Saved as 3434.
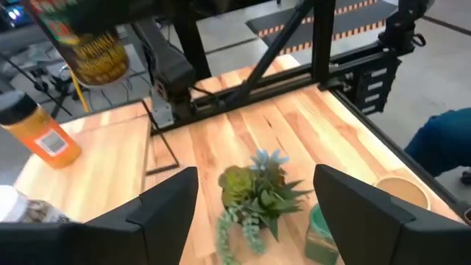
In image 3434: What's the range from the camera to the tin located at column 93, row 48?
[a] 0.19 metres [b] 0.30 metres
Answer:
[a]
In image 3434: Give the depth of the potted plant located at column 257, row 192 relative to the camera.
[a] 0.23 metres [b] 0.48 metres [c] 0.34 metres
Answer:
[c]
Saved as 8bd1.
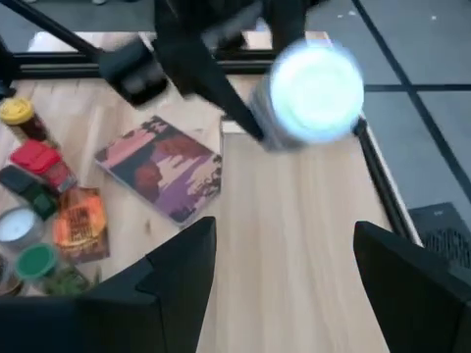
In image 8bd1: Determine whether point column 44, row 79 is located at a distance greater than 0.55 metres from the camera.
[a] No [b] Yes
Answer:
[b]
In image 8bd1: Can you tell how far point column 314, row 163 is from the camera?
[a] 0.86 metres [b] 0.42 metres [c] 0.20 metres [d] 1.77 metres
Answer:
[b]
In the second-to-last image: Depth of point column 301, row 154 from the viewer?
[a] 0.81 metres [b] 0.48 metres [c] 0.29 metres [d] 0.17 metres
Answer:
[b]
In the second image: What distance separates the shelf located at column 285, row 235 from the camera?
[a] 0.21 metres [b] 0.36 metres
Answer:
[b]
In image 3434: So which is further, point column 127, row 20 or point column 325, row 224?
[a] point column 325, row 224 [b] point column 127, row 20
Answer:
[a]
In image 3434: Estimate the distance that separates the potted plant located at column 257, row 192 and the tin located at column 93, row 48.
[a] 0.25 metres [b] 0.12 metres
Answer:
[a]
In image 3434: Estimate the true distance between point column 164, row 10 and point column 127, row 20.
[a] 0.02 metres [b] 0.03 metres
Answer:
[b]
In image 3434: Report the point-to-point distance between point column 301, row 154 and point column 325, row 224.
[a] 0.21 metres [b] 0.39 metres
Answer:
[a]
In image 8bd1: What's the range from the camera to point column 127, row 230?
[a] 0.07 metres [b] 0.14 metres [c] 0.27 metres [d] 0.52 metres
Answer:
[d]
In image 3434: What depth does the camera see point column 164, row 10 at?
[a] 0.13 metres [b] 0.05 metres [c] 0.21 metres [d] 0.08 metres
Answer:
[c]
